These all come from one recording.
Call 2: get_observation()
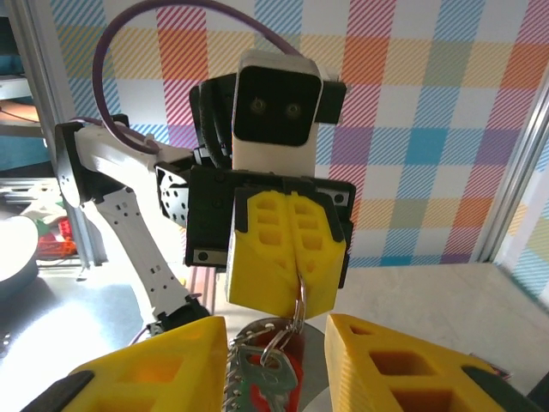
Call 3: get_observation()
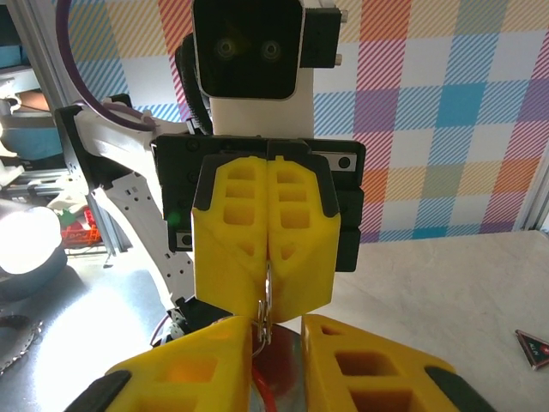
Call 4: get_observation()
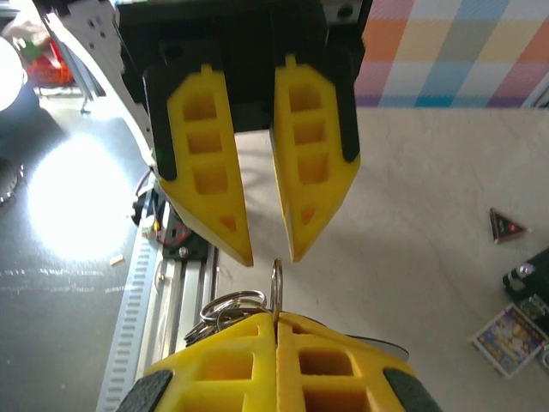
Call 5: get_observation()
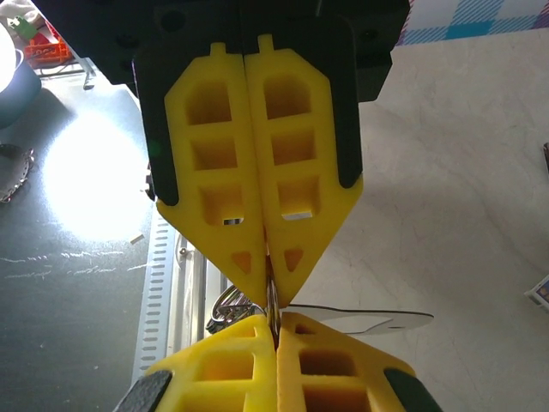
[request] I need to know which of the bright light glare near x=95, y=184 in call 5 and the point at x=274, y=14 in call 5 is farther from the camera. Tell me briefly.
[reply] Looks like the bright light glare near x=95, y=184 in call 5.
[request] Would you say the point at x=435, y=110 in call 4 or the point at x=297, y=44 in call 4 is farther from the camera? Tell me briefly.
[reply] Probably the point at x=435, y=110 in call 4.
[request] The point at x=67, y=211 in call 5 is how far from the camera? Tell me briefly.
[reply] Looks like 54.0 cm.
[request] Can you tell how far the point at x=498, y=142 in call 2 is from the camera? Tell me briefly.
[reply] Maybe 77.4 cm.
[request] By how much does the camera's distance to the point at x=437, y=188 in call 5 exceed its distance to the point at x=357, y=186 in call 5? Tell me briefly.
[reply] 41.5 cm behind.
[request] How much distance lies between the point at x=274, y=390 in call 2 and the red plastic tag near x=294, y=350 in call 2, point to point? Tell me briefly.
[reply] It's about 1.9 cm.
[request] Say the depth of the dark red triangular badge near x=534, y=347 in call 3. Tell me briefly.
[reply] Its depth is about 53.2 cm.
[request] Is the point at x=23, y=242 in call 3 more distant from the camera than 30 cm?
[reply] Yes.
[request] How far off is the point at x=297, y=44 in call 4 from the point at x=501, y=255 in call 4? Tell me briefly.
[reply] Looks like 57.5 cm.
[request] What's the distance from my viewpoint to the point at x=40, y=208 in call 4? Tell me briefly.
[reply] It's about 57.7 cm away.
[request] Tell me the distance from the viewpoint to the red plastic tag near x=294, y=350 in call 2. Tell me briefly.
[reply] Maybe 12.5 cm.
